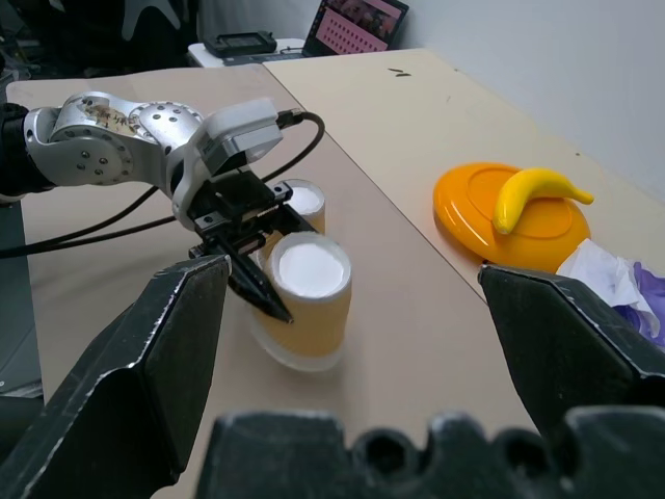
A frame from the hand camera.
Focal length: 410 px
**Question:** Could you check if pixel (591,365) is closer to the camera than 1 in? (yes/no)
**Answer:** no

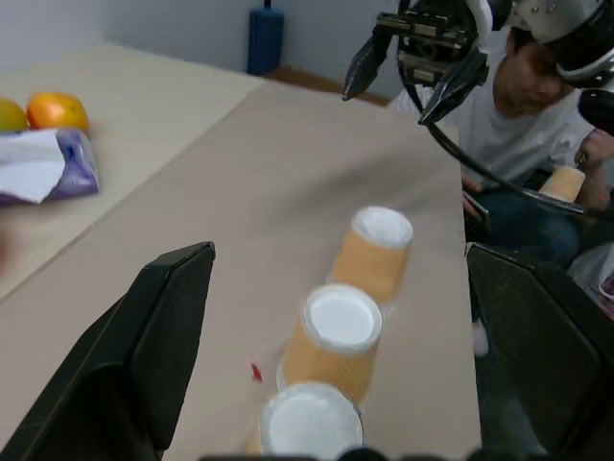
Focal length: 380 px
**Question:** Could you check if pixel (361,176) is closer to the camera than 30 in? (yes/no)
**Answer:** yes

